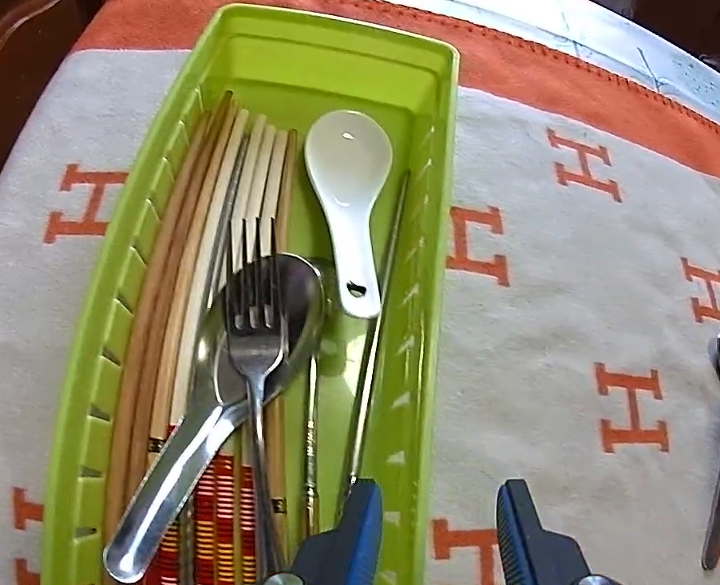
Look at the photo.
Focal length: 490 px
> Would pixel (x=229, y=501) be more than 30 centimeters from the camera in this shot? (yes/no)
No
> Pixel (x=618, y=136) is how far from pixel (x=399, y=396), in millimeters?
Approx. 250 millimeters
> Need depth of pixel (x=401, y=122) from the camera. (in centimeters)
Approx. 25.2 centimeters
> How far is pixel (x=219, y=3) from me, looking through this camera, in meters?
Approx. 0.274 meters
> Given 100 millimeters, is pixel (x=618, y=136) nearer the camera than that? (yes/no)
No
